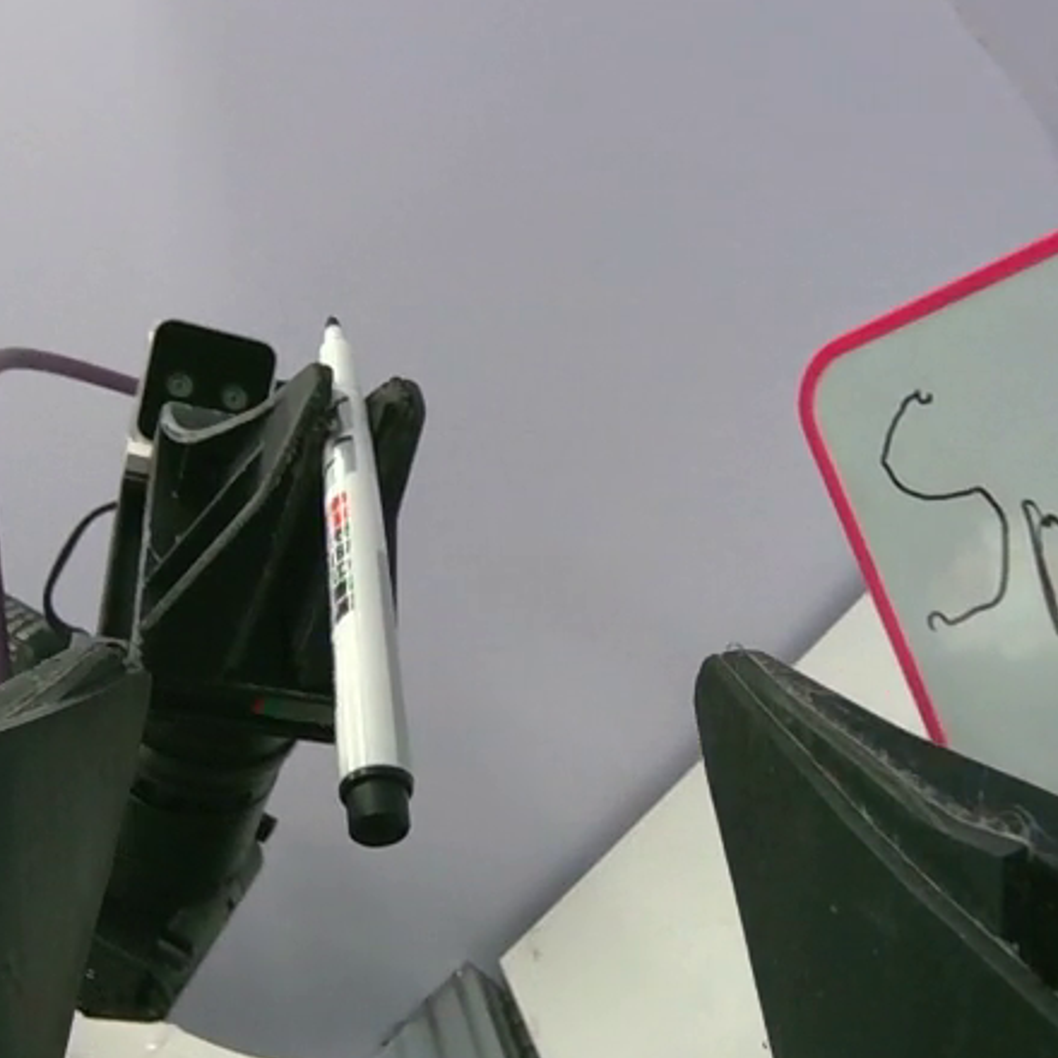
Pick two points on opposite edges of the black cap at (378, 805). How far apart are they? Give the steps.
Physical size ≈ 1.1 cm
Opposite edges: (372, 767), (385, 845)
Size in pixels = √((385 − 372)² + (845 − 767)²) = 79 px
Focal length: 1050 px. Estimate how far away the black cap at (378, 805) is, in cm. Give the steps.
Distance from the camera = focal length × physical size ÷ size in pixels = 1050 × 1.1 ÷ 79 = 14.6 cm
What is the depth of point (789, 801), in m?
0.11
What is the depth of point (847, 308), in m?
0.77
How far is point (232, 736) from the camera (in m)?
0.28
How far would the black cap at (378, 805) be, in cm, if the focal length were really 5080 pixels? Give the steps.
Distance from the camera = focal length × physical size ÷ size in pixels = 5080 × 1.1 ÷ 79 = 70.7 cm
